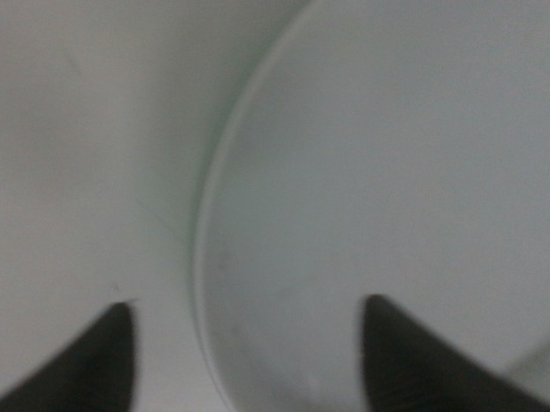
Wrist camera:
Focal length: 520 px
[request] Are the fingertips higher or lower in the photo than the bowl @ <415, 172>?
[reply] lower
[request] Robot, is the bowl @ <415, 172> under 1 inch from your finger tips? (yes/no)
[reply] no
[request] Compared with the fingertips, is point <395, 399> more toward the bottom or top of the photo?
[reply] bottom
